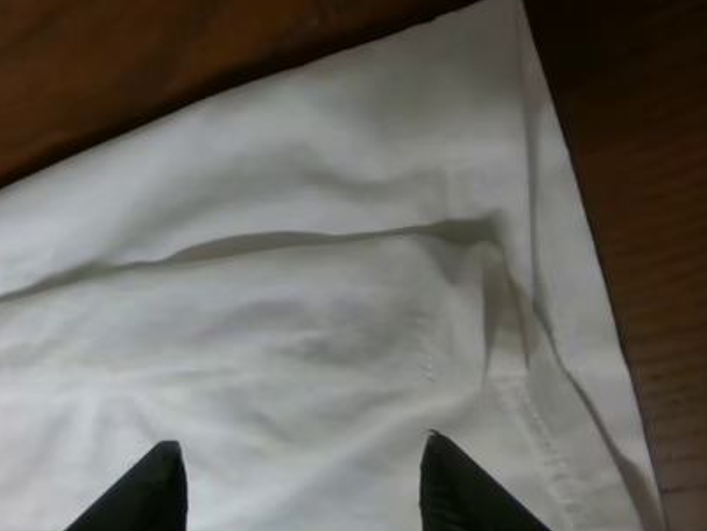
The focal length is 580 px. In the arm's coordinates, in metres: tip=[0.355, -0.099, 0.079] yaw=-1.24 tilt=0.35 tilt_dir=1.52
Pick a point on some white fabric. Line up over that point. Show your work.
White fabric: at (287, 284)
Where the gripper would land: (394, 307)
Offset right in the picture ≈ -0.035 m
Offset up in the picture ≈ 0.003 m
Picture right, in the arm's axes = (cos(yaw), sin(yaw)) = (cos(-1.24), sin(-1.24)) = (0.325, -0.946)
Picture up, in the arm's axes = (-sin(yaw), cos(yaw)) = (0.946, 0.325)
Move = offset right · picture right + offset up · picture up = -0.035 · (0.325, -0.946) + 0.003 · (0.946, 0.325) = (-0.009, 0.034) m
New position = tip + move = (0.355, -0.099) + (-0.009, 0.034) = (0.346, -0.065) m
Length of the move = √((-0.009)² + 0.034²) = 0.035 m
Already lined up (within 0.02 m)? 0.035 ≥ 0.02, so no
